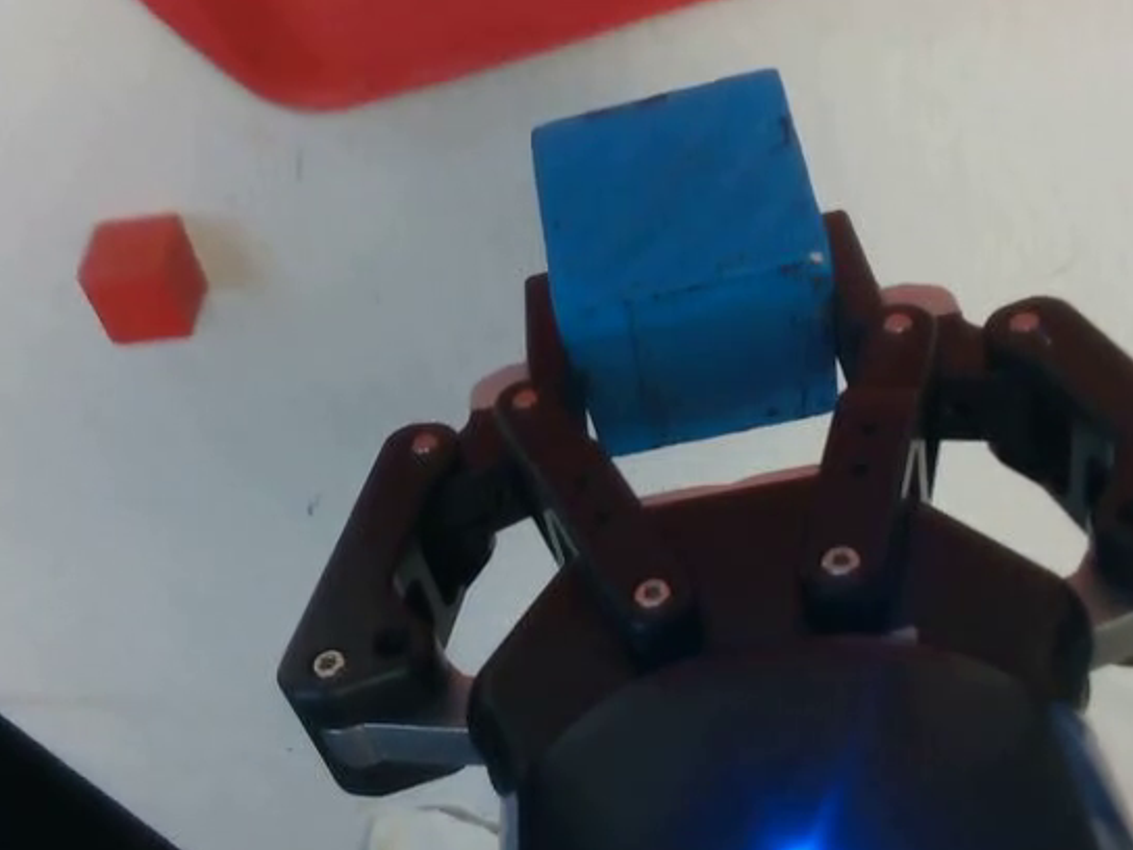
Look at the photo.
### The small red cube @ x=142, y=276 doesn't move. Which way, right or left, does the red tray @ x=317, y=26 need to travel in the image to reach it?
left

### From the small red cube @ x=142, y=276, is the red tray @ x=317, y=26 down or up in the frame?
up

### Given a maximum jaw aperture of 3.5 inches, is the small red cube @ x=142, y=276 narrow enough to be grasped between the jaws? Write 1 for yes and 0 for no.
1

